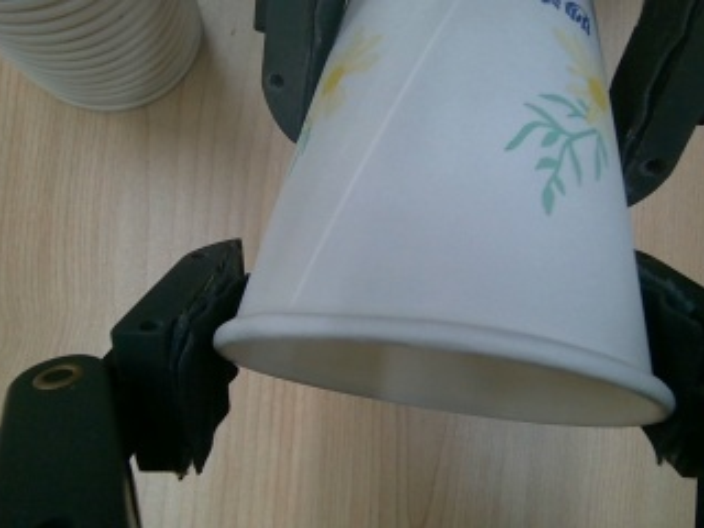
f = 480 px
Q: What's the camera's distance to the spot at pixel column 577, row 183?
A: 5.6 centimetres
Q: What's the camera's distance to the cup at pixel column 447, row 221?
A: 5.3 centimetres
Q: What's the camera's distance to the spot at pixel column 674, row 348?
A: 6.8 centimetres
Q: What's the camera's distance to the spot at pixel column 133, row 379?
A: 6.4 centimetres
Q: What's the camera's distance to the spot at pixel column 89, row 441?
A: 5.3 centimetres
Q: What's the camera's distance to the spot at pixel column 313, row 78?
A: 8.9 centimetres
